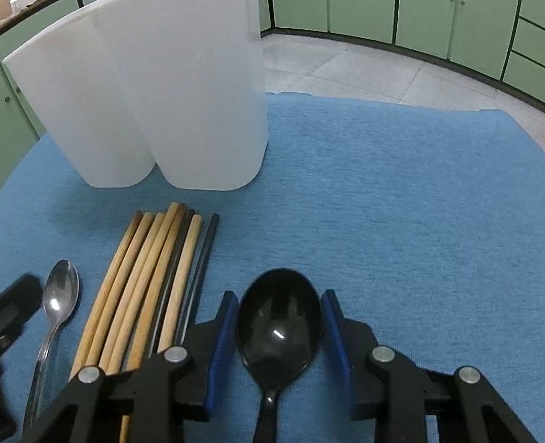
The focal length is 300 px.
[request] is point (471, 19) closer than 80 cm to the camera
Yes or no?
[reply] No.
[request] Please tell me the depth of point (373, 265) as seen from the camera. Give it in cm. No need to be exact.
[reply] The camera sees point (373, 265) at a depth of 13 cm.
[request] Of point (112, 310) and point (76, 155), which lies nearer to the camera?
[reply] In this photo, of point (112, 310) and point (76, 155), the one closer to the camera is point (112, 310).
